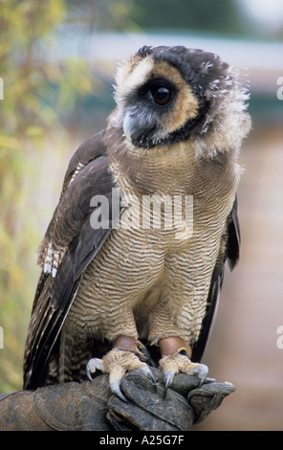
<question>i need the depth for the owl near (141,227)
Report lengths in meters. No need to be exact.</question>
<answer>0.92</answer>
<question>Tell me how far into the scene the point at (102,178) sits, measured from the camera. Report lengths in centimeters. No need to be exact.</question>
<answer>93</answer>
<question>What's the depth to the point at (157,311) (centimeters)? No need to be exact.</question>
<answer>102</answer>
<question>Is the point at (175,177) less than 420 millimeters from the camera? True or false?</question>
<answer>False</answer>
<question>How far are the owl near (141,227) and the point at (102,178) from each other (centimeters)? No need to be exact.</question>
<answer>7</answer>
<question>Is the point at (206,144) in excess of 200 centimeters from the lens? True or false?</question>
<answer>False</answer>
